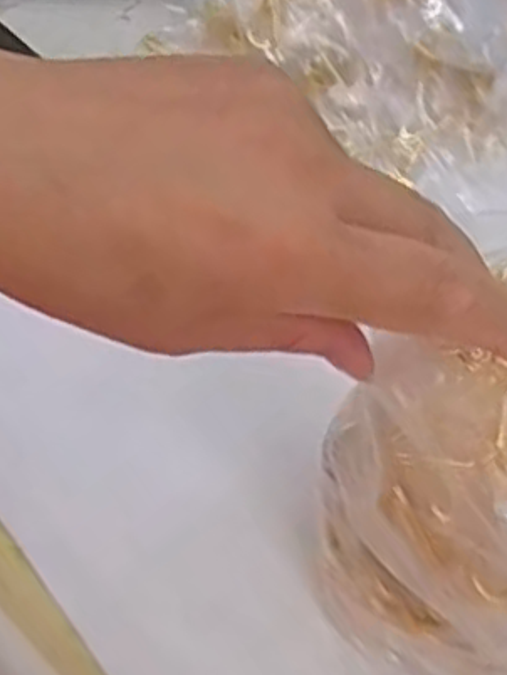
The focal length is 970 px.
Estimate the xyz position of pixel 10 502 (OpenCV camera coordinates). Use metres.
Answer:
(-0.116, 0.078, 0.474)

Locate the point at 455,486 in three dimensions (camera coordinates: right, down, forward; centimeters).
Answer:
(6.2, 4.5, 30.3)

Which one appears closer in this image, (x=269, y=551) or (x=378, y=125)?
(x=269, y=551)

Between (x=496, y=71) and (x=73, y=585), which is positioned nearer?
(x=73, y=585)

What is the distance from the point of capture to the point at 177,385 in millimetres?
496

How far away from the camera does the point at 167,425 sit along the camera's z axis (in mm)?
492

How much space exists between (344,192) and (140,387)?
0.882 ft

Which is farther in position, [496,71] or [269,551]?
[496,71]

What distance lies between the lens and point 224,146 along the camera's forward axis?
0.767 ft

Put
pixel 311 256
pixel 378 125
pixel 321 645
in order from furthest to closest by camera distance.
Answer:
pixel 378 125 > pixel 321 645 > pixel 311 256

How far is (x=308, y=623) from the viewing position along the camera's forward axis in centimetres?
44.7

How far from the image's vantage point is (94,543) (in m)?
0.471

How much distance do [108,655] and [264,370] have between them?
0.150 metres

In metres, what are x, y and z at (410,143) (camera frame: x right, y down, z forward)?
(0.093, -0.115, 0.563)

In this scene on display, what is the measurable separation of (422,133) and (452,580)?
1.053 feet

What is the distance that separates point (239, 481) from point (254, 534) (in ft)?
0.087

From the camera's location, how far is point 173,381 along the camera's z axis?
1.630 feet

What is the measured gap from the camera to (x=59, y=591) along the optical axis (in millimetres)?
454

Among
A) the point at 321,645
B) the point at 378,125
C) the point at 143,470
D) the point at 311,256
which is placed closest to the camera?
the point at 311,256

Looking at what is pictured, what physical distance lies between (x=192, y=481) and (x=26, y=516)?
0.080m

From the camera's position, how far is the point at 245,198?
22.8 cm

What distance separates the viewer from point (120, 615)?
0.454 meters
